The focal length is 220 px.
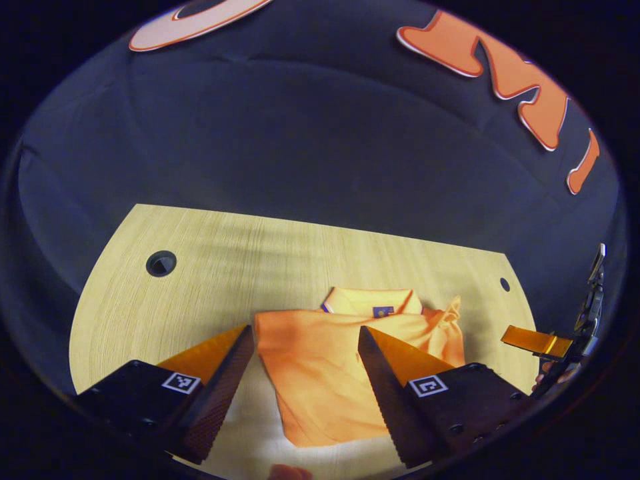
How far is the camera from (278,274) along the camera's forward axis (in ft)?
1.082

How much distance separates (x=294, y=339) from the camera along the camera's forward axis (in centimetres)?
25.0

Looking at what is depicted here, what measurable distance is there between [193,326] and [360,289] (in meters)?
0.262

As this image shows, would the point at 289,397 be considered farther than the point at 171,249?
No

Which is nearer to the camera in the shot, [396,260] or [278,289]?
[278,289]

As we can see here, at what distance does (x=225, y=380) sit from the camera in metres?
0.077

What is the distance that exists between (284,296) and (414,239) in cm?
34.8

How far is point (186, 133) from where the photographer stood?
0.239m

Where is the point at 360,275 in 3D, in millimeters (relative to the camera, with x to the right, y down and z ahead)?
(72, 70, 368)

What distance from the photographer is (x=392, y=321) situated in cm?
29.9

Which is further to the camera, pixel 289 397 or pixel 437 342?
pixel 437 342

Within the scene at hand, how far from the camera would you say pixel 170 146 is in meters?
0.250

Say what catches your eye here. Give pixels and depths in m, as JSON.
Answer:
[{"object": "orange polo shirt", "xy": [318, 377], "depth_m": 0.216}, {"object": "wooden table", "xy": [201, 293], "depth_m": 0.267}]

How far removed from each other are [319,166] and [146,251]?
34.0 centimetres

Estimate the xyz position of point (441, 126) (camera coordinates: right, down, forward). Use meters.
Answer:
(0.190, -0.198, 0.243)

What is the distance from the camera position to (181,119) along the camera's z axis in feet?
0.709

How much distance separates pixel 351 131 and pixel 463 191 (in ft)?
0.864

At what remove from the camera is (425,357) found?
93 millimetres
